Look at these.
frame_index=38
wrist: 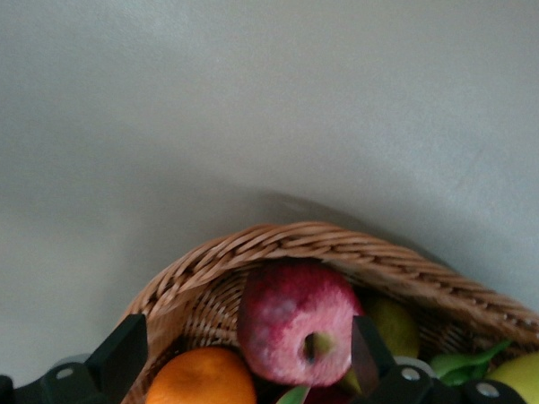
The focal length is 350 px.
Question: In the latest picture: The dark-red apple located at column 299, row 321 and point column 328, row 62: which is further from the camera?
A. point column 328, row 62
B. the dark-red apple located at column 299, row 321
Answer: A

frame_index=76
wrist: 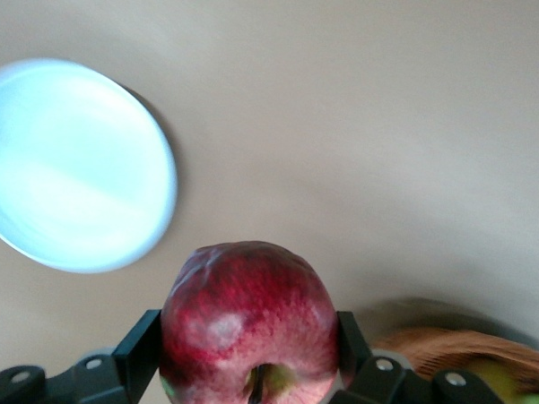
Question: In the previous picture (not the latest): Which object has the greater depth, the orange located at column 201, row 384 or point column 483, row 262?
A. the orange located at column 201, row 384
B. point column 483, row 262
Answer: B

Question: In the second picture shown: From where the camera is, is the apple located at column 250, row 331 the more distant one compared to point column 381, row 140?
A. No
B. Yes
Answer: A

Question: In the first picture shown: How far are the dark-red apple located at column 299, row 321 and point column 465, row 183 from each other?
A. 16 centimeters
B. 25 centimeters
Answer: A

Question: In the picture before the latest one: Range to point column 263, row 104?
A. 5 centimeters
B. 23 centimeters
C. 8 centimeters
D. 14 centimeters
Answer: B

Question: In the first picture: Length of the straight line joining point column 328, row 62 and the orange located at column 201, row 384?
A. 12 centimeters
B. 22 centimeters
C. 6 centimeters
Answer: B

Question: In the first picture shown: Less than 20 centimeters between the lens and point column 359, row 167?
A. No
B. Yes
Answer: A

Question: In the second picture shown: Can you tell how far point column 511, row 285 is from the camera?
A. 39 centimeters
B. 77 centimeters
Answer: A

